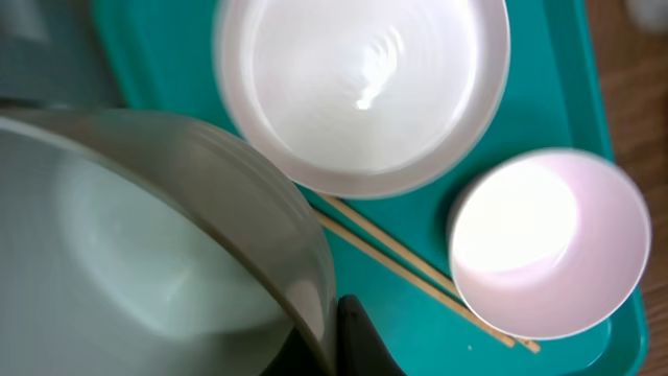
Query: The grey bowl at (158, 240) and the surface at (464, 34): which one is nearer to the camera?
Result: The grey bowl at (158, 240) is closer to the camera.
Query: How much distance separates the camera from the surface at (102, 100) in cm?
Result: It's roughly 23.4 cm from the lens.
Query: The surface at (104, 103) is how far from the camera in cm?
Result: Looks like 23.4 cm.
